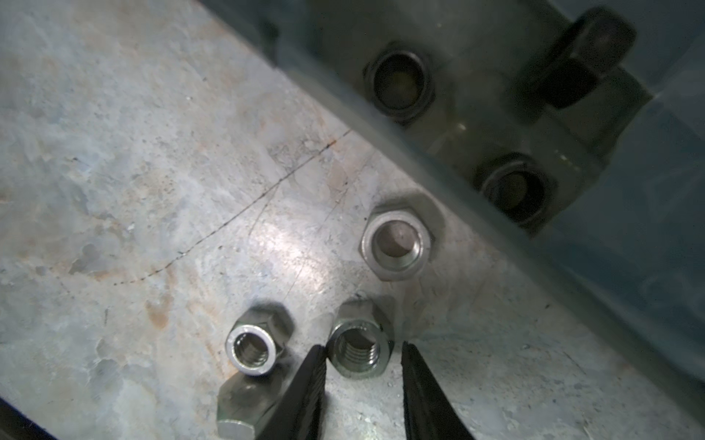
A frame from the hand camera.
How far am I from the silver nut located at (358, 358), measured at the fingertips? Reply in plain English.
Answer: Straight-line range from the fingertips to the silver nut located at (358, 358): 0.4 centimeters.
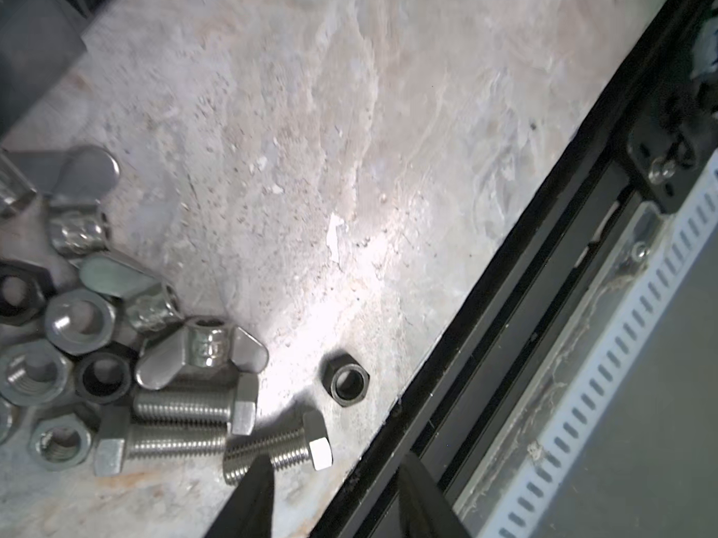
How far am I from the black rail located at (466, 381), measured at the fingertips? Reply in plain English.
Answer: Straight-line range from the fingertips to the black rail located at (466, 381): 14.1 centimeters.
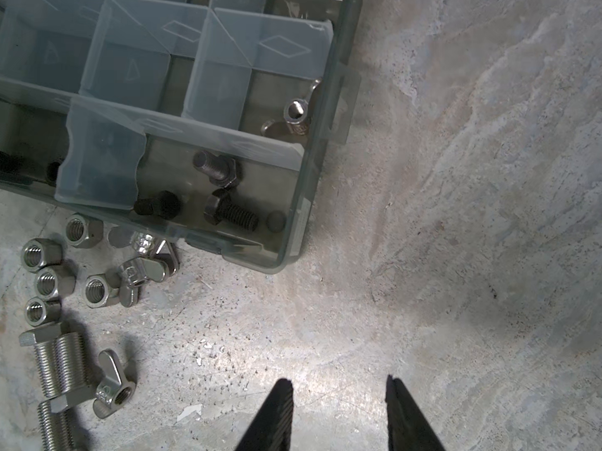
How far am I from the binned silver screw located at (216, 167), measured at the fingertips? Reply in plain English.
Answer: Straight-line range from the fingertips to the binned silver screw located at (216, 167): 15.3 centimeters.
